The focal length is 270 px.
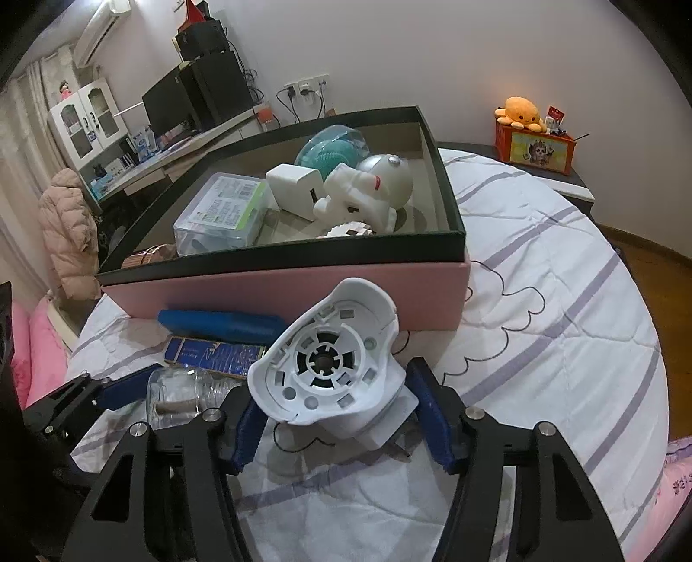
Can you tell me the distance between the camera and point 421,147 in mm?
249

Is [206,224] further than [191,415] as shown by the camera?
Yes

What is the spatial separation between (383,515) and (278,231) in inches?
8.06

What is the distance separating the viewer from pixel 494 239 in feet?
0.50

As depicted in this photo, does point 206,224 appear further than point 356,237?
Yes

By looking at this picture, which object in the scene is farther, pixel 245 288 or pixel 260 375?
pixel 245 288

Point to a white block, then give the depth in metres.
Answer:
(296, 188), 0.184 metres

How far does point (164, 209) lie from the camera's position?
241 millimetres

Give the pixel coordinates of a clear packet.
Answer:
(221, 212)

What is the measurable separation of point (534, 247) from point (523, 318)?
0.197 feet

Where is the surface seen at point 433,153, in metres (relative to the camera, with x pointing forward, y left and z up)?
(0.146, -0.059, 0.092)

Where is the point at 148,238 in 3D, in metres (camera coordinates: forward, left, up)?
(0.223, 0.202, 0.061)

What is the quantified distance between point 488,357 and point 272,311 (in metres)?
0.11

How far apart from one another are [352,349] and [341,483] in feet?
0.20

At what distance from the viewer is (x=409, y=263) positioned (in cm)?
9.7

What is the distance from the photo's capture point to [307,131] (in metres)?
0.26

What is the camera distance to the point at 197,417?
0.07 metres

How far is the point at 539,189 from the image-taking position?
17.8 cm

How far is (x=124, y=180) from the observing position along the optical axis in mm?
1182
